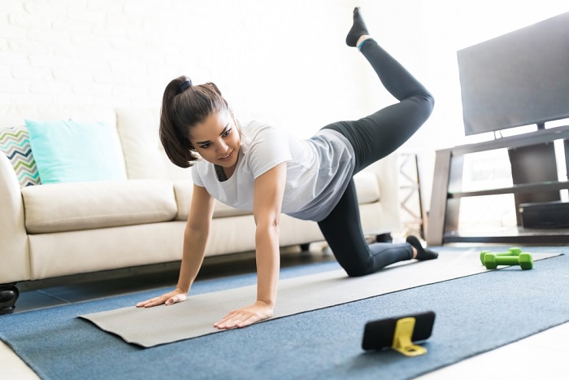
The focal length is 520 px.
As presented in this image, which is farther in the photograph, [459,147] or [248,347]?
[459,147]

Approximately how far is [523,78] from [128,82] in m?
2.41

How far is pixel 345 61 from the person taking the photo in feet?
15.2

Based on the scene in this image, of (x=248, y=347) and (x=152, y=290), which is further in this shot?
(x=152, y=290)

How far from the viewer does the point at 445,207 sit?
3.10 m

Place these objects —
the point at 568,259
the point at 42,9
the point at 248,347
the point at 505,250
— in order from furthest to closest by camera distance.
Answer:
the point at 42,9 > the point at 505,250 > the point at 568,259 > the point at 248,347

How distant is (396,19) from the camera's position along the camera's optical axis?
174 inches

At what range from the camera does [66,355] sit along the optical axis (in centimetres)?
116

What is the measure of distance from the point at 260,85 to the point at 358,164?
227cm

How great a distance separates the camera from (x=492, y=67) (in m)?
3.03

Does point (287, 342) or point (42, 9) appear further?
point (42, 9)

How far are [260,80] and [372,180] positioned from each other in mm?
1480

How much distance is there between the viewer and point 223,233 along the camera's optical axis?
8.21 feet

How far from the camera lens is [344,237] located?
1952 millimetres

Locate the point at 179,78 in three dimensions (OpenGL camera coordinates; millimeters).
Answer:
(-300, 318, -1472)

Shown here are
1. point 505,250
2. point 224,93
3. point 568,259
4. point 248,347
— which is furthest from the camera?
point 224,93

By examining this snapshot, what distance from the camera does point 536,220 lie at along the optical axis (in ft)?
9.70

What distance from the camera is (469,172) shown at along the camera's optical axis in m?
3.77

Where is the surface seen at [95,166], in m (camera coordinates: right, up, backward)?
(-0.97, 0.12, -2.65)

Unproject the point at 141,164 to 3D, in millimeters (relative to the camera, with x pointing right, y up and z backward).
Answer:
(-819, 144, -2945)

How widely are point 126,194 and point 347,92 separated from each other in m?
2.85

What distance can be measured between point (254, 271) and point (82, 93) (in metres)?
1.59

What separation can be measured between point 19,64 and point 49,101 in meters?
0.26
